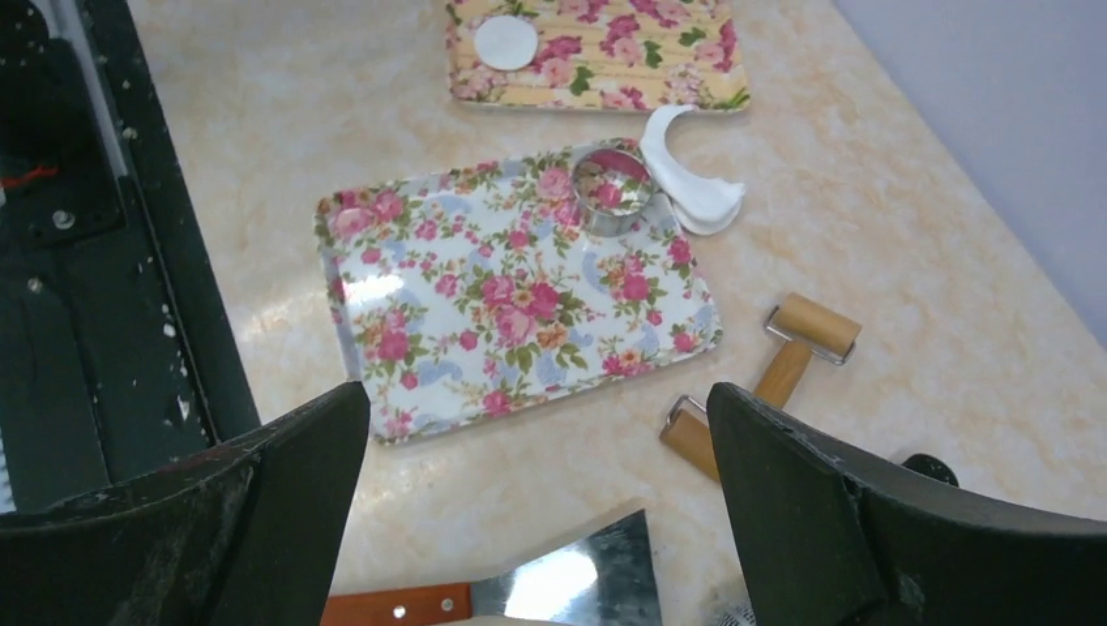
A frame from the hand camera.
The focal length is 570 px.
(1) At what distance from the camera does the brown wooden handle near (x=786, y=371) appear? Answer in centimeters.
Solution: That's 44.3cm.
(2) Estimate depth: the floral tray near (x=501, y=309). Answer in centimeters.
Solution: I'd say 45.8cm.
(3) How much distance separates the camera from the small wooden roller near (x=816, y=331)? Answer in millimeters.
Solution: 457mm from the camera.
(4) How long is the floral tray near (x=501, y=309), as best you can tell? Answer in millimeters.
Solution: 300mm end to end.
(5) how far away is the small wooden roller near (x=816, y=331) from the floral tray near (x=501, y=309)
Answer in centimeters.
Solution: 25.6cm or so.
